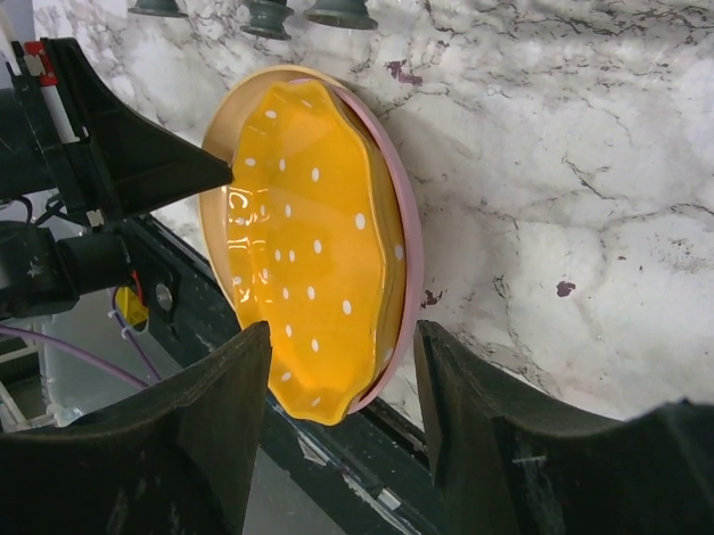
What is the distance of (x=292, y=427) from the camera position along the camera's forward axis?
0.397 meters

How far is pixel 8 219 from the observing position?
1.361 ft

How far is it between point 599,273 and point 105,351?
0.642 metres

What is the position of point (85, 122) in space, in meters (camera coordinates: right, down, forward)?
(-0.148, -0.079, 0.244)

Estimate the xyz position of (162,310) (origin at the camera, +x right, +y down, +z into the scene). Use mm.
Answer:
(-211, 46, 483)

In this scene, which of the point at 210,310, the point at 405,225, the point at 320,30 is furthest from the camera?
the point at 210,310

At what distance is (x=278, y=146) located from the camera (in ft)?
0.931

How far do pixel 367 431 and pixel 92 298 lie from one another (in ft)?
1.532

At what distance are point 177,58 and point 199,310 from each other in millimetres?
230

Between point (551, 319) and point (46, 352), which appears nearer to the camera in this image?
point (551, 319)

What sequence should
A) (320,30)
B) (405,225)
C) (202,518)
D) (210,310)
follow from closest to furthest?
(202,518) < (405,225) < (320,30) < (210,310)

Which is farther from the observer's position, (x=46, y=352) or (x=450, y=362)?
(x=46, y=352)

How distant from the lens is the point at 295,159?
0.274m

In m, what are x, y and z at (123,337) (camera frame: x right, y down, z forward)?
(-0.297, 0.089, 0.567)

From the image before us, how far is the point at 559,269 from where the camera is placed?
22.4 centimetres

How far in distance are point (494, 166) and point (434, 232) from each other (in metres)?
0.052

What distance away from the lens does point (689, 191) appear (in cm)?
18.3

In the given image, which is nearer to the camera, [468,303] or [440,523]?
[468,303]

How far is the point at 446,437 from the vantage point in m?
0.107

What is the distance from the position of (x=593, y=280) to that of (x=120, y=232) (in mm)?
472

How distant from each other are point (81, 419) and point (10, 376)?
2.870 meters

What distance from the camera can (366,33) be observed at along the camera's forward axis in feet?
0.853

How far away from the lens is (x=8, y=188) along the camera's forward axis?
243 mm
